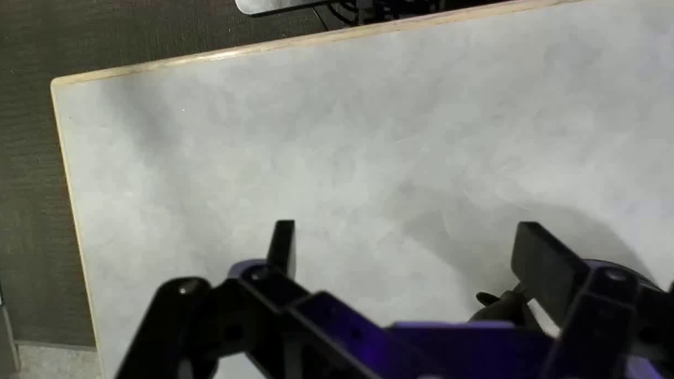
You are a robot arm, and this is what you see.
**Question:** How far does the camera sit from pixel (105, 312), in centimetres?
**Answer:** 58.9 cm

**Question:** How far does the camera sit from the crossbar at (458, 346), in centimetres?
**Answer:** 8.9 cm

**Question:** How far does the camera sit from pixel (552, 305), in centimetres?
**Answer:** 13.4 cm

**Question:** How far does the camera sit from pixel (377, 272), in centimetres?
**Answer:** 47.4 cm

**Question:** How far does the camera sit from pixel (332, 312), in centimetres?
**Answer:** 9.1 cm

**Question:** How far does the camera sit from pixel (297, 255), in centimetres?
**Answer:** 49.6 cm

